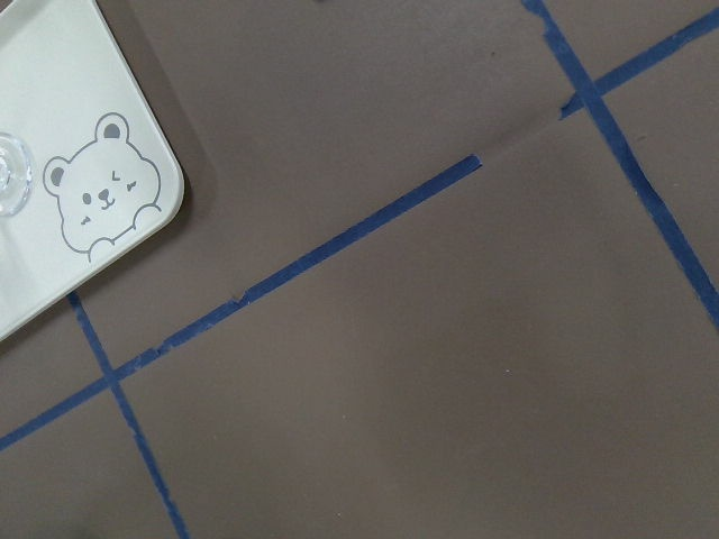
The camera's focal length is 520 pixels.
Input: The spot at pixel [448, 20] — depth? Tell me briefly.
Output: About 32.6 cm.
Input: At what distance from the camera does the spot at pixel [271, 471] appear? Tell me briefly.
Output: The spot at pixel [271, 471] sits about 37.4 cm away.
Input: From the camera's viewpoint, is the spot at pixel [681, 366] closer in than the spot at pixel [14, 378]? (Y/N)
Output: Y.
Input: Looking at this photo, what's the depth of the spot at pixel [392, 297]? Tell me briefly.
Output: Around 34.3 cm.
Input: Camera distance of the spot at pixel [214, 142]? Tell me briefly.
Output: The depth is 37.7 cm.
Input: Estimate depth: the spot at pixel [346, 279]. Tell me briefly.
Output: The depth is 35.2 cm.
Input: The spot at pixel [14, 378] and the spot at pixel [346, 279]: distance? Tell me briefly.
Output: 31.1 cm
